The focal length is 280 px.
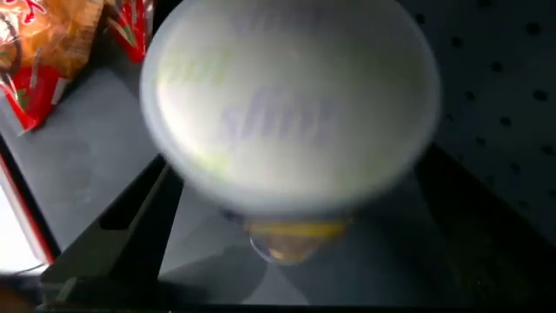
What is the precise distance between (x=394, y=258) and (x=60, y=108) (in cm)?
37.3

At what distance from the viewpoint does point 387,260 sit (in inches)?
9.32

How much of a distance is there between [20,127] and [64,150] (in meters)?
0.063

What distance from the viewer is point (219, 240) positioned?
248 millimetres

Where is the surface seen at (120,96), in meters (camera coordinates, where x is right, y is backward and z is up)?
(-0.174, -0.319, 0.068)

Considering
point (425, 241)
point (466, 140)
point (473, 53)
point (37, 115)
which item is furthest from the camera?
point (37, 115)

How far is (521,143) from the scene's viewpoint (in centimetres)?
16.5

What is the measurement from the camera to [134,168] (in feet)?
0.922

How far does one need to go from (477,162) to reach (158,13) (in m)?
0.357

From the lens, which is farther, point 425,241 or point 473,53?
point 425,241

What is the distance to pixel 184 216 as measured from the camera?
0.259m

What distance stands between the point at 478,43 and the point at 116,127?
31.7cm

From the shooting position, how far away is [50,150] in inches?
11.53

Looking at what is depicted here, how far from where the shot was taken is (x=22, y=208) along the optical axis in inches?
10.60

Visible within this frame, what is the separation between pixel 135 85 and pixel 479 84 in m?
0.325

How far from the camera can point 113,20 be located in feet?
1.006

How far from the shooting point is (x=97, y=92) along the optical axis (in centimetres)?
32.3

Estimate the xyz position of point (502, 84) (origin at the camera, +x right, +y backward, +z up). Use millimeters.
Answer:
(123, -153, 40)

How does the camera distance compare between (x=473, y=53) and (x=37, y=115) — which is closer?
(x=473, y=53)

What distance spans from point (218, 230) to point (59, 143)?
197 millimetres

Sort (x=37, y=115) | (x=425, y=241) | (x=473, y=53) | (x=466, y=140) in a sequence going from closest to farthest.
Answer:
(x=473, y=53) < (x=466, y=140) < (x=425, y=241) < (x=37, y=115)

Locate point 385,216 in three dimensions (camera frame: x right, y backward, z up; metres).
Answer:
(0.097, -0.252, -0.052)

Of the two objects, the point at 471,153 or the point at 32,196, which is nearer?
the point at 471,153
